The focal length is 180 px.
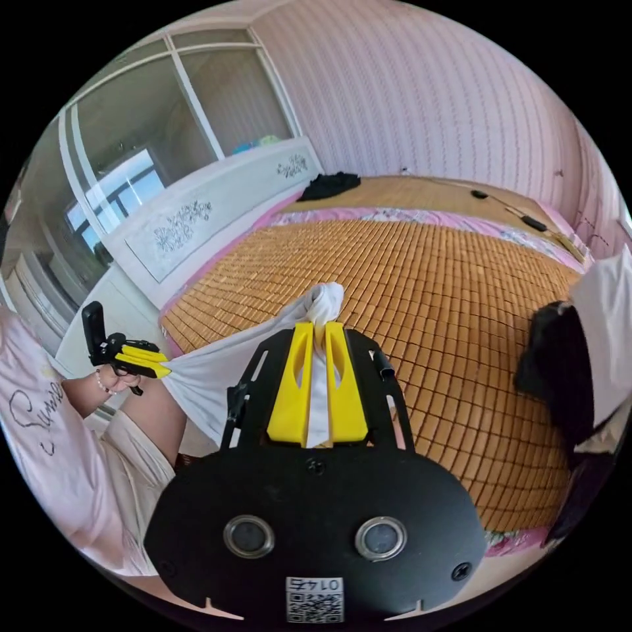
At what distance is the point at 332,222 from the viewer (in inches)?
31.20

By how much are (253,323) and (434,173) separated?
1779 mm

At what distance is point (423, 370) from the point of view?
294 millimetres

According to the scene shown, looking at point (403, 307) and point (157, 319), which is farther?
point (157, 319)

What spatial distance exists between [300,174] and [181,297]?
142.6 centimetres

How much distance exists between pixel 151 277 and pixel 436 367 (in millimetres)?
1318

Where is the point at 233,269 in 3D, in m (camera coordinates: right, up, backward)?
(-0.386, 0.247, -0.802)

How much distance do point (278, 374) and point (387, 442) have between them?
5.2 centimetres

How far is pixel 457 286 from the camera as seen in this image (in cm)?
37.8

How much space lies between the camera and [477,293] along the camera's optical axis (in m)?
0.345

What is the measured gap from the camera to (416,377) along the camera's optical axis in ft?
0.956

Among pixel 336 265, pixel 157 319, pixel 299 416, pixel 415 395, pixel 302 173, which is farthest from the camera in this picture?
pixel 302 173

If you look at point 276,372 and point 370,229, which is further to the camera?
point 370,229

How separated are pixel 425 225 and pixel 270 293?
63.7 cm

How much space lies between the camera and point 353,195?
1025mm

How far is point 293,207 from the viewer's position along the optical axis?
1186 millimetres

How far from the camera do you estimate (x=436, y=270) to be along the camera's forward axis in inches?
16.88

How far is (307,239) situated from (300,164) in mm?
1227

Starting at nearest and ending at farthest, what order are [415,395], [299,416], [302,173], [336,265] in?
[299,416] < [415,395] < [336,265] < [302,173]

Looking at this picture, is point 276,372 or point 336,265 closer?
point 276,372

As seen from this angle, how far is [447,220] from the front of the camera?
57.1 cm

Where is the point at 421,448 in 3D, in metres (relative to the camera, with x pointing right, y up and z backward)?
(0.165, -0.195, -0.217)

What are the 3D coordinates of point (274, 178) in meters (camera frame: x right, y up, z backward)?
(-0.327, 1.147, -1.190)
